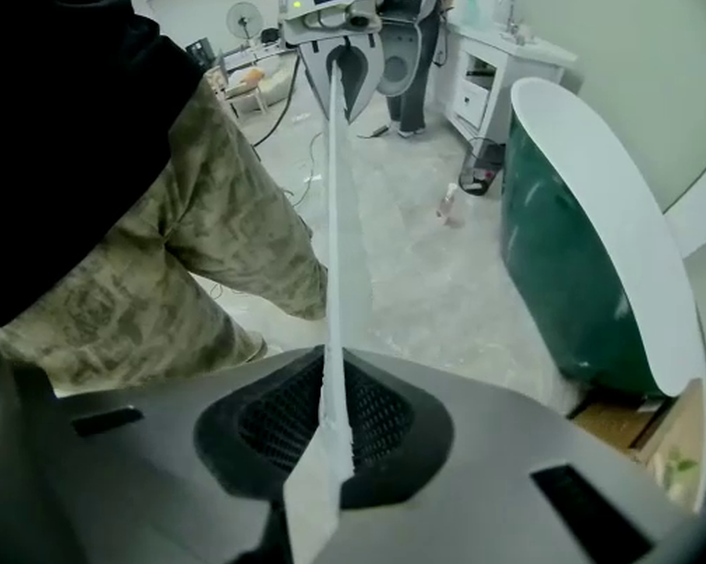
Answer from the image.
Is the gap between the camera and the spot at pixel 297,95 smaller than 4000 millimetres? Yes
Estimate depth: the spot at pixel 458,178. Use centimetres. 118 centimetres
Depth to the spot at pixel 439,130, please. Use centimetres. 135 centimetres
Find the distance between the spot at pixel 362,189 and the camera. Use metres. 1.22 metres
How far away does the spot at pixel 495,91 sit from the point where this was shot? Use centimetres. 71 centimetres
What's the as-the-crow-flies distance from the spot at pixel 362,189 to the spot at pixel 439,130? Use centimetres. 87 centimetres
